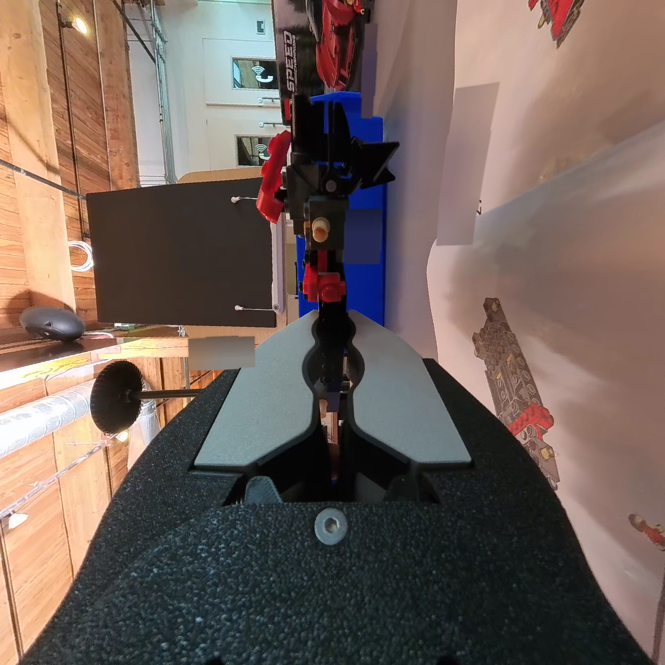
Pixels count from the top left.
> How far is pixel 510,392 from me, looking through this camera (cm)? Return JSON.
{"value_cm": 11.6}
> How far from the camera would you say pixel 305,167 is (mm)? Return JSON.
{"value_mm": 89}
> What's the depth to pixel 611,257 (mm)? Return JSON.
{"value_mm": 75}
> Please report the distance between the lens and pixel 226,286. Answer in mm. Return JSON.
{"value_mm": 571}
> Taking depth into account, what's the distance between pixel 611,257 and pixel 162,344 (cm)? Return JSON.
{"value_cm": 319.9}
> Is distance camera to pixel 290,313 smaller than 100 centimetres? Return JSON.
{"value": true}
